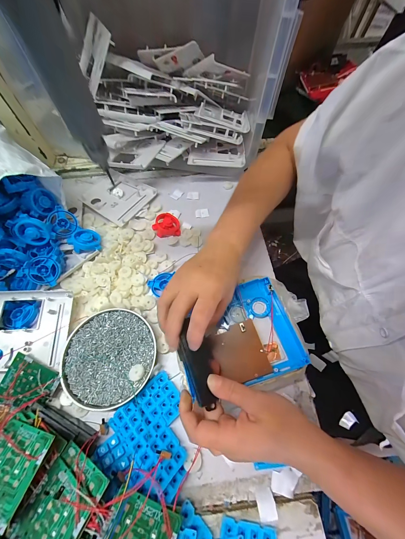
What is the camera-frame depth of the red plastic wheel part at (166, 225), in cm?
42.8
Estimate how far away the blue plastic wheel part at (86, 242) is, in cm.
40.7
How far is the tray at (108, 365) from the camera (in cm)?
32.2
